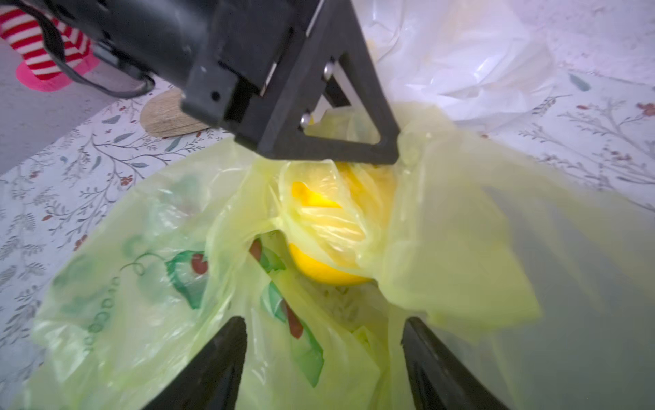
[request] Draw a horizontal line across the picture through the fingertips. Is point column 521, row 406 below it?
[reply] Yes.
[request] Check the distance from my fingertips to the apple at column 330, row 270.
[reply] Approximately 3.7cm.
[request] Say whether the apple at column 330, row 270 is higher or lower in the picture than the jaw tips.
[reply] Higher.
